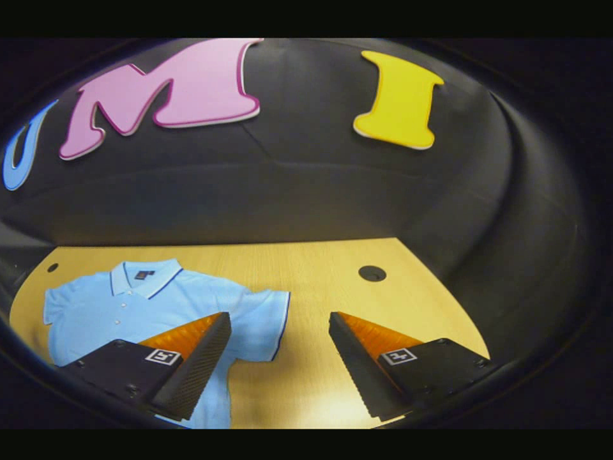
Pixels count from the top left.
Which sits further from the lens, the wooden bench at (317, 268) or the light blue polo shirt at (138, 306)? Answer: the wooden bench
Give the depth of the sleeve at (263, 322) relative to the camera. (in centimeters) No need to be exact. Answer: about 27 cm
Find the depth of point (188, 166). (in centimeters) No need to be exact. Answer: about 31 cm
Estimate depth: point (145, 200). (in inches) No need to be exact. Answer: about 13 in
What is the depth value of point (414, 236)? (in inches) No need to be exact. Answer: about 23 in
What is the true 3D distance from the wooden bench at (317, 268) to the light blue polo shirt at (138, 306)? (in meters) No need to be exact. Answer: about 0.37 m
